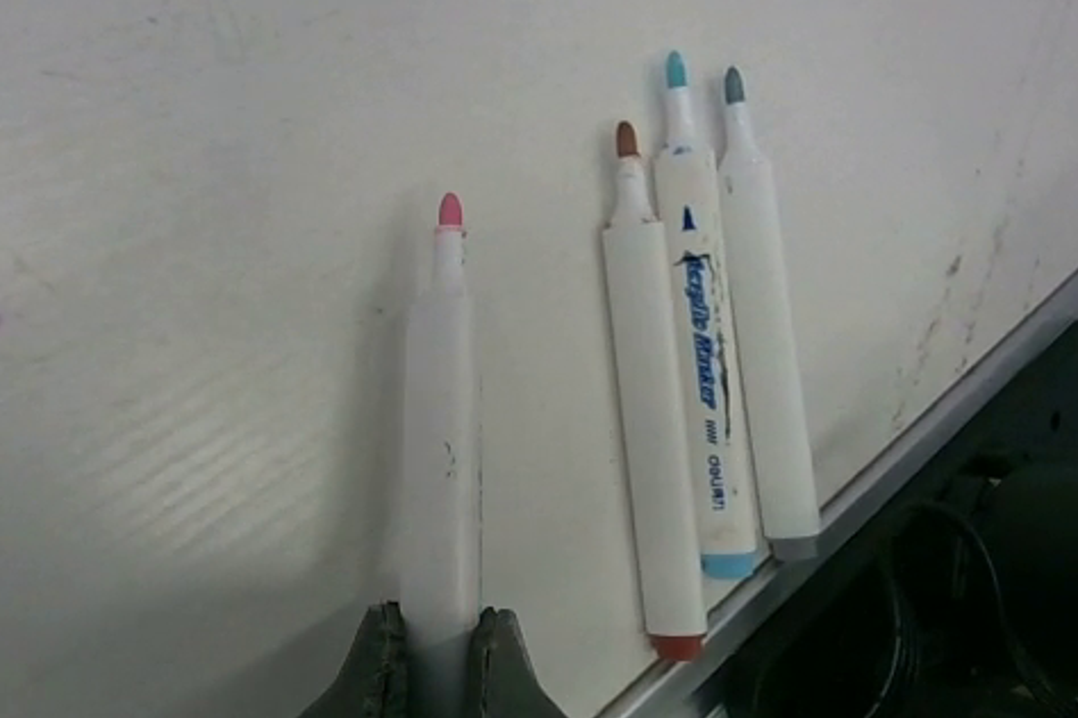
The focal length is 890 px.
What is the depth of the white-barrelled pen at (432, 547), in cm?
13.5
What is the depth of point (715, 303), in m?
0.186
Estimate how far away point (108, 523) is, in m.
0.132
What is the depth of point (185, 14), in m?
0.132
